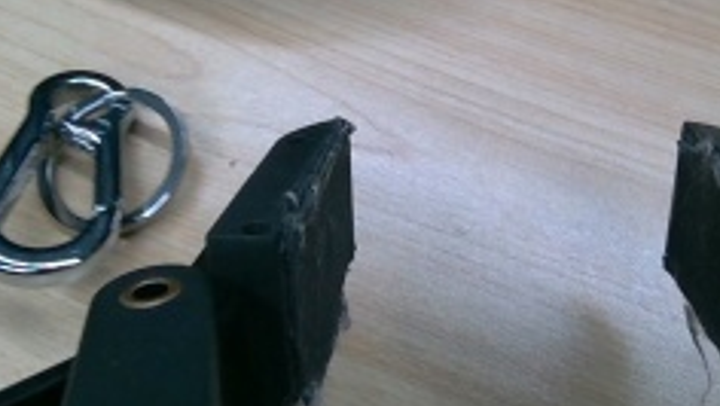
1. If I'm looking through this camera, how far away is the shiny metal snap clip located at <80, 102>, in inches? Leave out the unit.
5.2
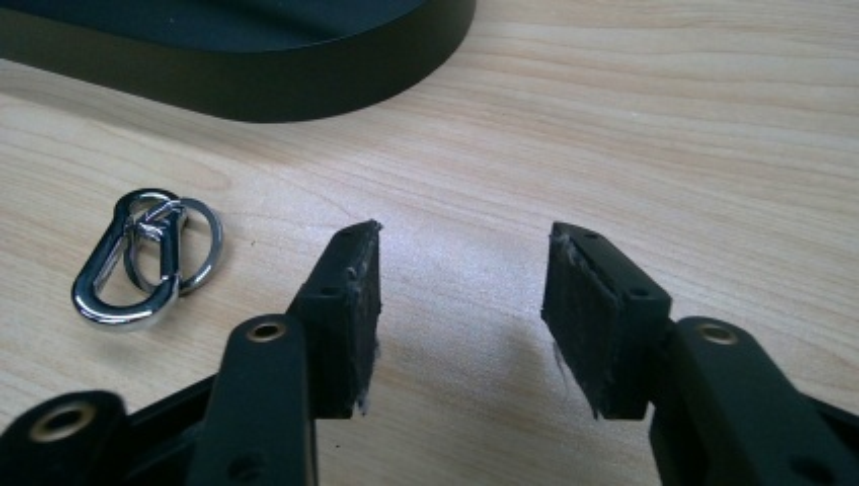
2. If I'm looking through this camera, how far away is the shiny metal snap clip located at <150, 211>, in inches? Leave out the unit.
5.1
